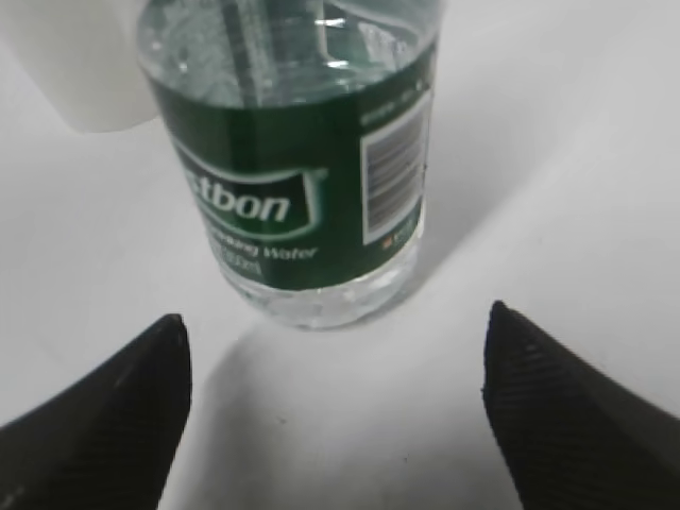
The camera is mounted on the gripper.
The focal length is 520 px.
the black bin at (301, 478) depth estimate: not in the image
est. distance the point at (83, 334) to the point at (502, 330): 12 centimeters
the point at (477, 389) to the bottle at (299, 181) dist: 8 centimeters
